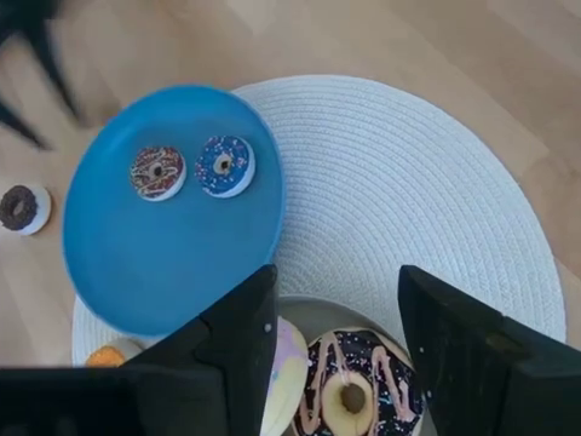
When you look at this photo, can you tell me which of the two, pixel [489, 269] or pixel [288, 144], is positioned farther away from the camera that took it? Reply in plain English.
Pixel [288, 144] is farther.
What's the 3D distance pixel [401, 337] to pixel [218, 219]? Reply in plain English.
They're about 16.4 centimeters apart.
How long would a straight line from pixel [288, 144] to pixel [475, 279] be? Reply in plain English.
About 17.3 centimeters.
